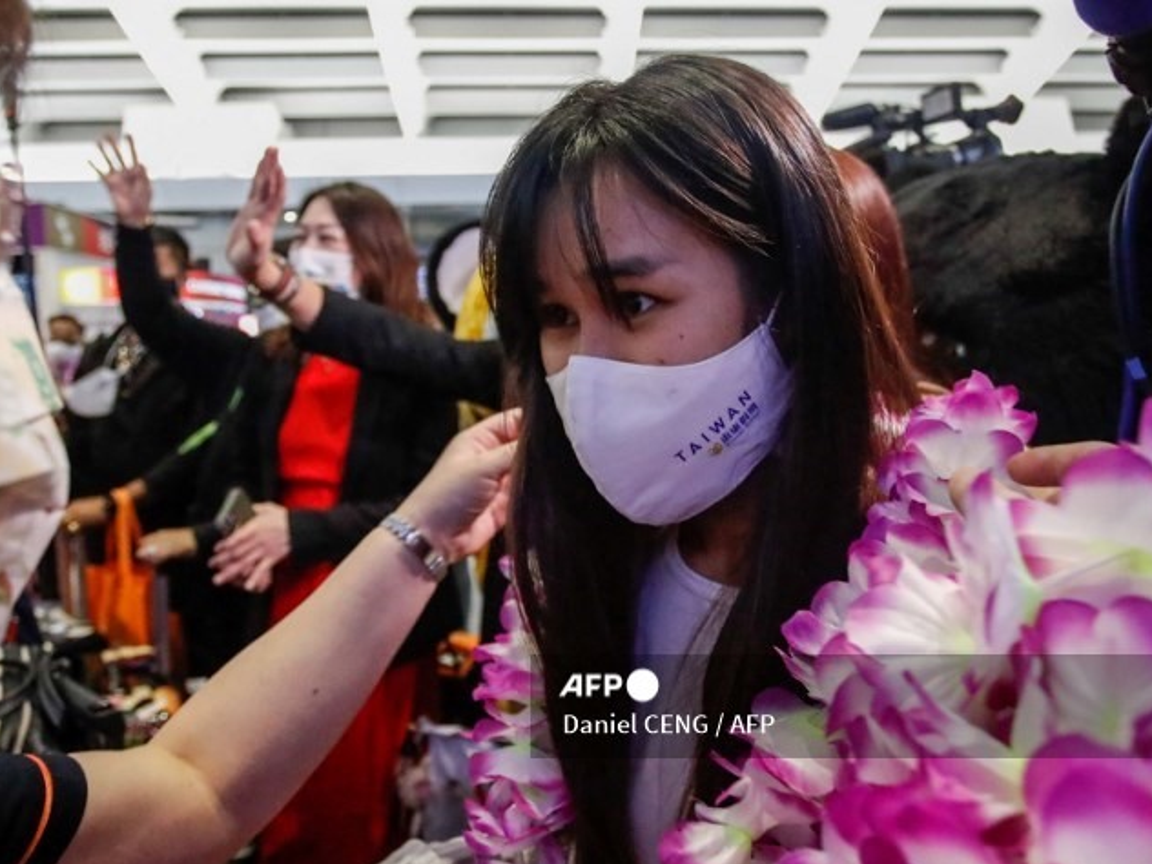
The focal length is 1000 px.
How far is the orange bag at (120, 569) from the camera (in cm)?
156.1
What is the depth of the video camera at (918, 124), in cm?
134.6
